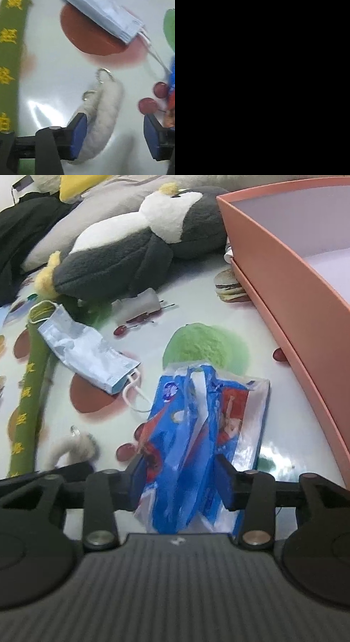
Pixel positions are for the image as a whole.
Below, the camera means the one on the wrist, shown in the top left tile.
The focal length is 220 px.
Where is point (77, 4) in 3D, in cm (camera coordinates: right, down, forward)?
(-1.3, -9.1, 23.1)

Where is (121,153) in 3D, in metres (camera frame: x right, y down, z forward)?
(0.028, 0.059, 0.186)

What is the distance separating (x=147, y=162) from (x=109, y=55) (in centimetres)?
11.4

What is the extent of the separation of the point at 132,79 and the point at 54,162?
0.514ft

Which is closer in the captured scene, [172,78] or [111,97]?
[111,97]

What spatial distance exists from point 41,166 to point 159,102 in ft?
0.541

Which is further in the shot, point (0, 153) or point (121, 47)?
point (121, 47)

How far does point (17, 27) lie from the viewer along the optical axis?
18.3 cm

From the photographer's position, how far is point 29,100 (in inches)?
7.36

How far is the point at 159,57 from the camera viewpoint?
23.5 centimetres

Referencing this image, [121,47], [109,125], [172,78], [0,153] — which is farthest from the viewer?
[121,47]

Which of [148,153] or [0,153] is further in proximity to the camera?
[148,153]

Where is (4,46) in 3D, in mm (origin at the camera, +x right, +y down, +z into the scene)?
(-70, -33, 172)

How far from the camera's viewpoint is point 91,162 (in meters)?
0.178

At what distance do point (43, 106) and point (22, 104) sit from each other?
0.018 m

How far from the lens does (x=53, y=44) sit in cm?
21.5

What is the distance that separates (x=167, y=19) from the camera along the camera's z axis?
0.880ft

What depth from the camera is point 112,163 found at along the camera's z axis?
0.181 metres

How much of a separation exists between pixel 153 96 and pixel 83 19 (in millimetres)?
114

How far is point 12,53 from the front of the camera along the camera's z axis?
17.4cm

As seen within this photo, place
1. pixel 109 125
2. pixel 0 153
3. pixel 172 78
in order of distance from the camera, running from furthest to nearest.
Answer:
pixel 172 78
pixel 109 125
pixel 0 153

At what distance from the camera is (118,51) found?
0.747ft

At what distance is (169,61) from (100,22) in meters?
0.091
